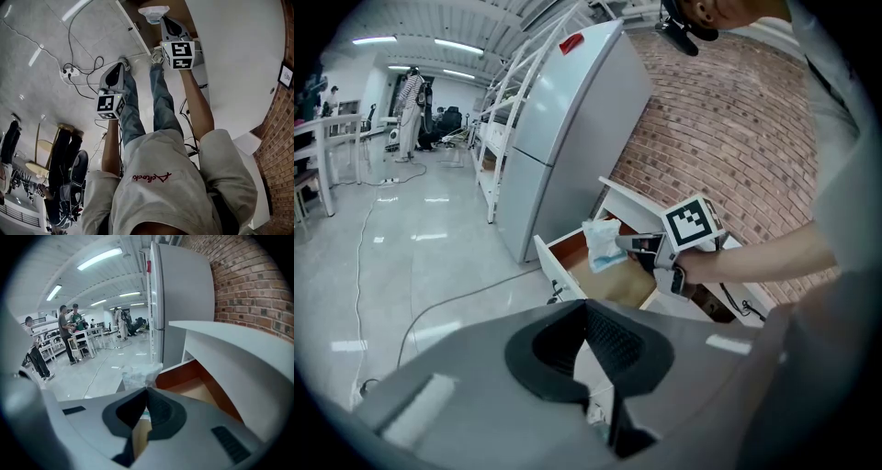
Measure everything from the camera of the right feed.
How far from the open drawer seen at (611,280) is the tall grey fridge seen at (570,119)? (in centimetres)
66.0cm
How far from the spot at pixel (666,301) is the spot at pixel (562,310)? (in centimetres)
85.6cm
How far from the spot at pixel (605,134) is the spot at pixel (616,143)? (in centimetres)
14.3cm
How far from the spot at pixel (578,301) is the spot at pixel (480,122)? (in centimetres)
417.6cm
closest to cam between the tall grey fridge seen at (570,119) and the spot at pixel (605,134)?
the tall grey fridge seen at (570,119)
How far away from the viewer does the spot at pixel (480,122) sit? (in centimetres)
223.7cm
